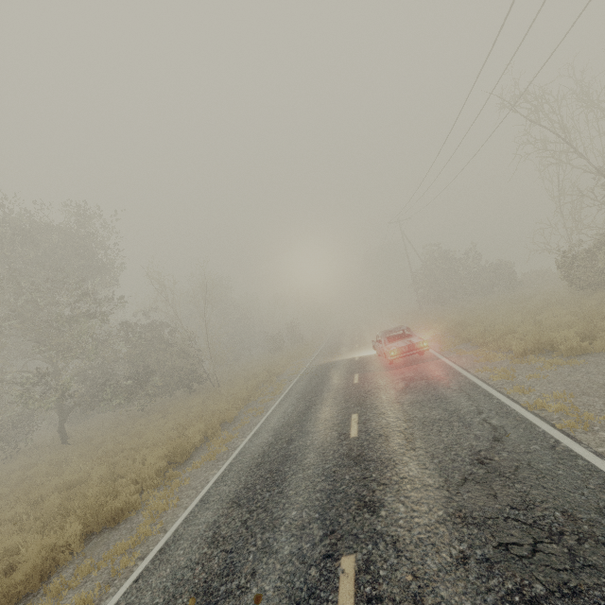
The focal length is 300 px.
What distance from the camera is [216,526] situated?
5.44m

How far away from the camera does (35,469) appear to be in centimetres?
1323

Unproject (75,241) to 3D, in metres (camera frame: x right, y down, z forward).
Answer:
(-14.35, -3.85, 19.09)

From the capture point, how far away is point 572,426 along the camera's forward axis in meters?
5.50

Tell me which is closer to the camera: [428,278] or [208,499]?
[208,499]

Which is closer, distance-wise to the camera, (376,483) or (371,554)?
(371,554)

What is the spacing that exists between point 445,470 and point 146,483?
314 inches

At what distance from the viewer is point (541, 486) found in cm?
414

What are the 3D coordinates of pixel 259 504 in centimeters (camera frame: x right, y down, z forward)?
(-81, 378, 567)

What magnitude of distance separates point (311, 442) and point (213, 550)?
334cm

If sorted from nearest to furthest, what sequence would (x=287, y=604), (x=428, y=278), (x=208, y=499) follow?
1. (x=287, y=604)
2. (x=208, y=499)
3. (x=428, y=278)

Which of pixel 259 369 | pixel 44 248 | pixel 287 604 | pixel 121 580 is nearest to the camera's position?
pixel 287 604

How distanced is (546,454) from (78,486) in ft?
39.1

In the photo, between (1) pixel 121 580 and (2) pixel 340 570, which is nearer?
(2) pixel 340 570

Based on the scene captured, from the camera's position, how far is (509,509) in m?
3.89

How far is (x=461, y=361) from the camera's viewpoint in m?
11.7

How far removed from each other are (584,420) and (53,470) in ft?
58.2

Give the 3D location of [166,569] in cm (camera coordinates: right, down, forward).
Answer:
(-212, 418, 473)

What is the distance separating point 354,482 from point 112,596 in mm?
4184

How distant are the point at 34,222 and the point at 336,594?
22.4m

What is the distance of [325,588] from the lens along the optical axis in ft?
11.5

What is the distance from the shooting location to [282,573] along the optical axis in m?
3.90
